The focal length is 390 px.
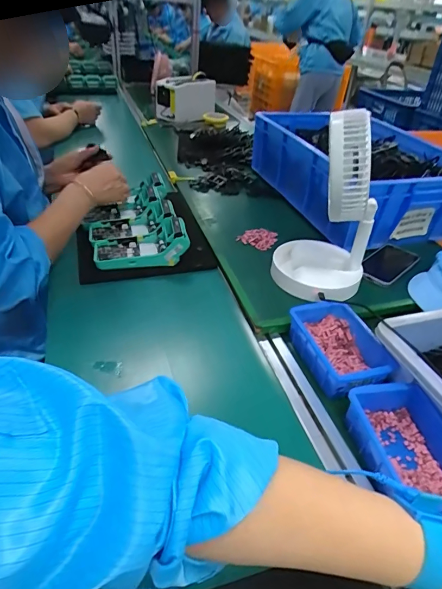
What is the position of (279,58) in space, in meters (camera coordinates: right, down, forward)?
(0.302, -1.210, 2.000)

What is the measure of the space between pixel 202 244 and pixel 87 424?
601 mm

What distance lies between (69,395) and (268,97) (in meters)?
2.379

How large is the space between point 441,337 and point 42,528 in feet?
1.819

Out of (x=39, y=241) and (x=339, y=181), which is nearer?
(x=339, y=181)

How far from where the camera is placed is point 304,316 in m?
0.600

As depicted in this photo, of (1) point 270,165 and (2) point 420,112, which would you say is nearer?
(1) point 270,165

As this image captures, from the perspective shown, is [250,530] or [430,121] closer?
[250,530]

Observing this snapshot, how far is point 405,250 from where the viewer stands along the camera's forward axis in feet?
2.682

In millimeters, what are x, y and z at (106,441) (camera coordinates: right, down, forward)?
(-65, 83, 221)

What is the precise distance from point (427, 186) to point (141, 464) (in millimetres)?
702

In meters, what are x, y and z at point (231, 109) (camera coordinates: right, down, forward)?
(0.051, -0.930, 1.961)

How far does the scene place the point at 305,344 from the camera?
1.834ft

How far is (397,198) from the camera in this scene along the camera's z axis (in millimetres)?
700

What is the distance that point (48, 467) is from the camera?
204 millimetres

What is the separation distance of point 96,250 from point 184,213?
0.761 feet

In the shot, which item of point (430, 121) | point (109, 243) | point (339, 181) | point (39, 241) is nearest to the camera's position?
point (339, 181)

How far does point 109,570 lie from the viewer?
20.3cm

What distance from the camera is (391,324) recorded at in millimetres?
520

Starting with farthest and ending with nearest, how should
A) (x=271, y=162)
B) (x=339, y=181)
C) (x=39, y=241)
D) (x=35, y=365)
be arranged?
(x=271, y=162) > (x=39, y=241) > (x=339, y=181) > (x=35, y=365)

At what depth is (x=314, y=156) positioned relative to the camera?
0.766 m

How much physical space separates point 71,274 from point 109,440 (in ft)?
1.650

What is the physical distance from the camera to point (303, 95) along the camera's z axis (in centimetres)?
194.0
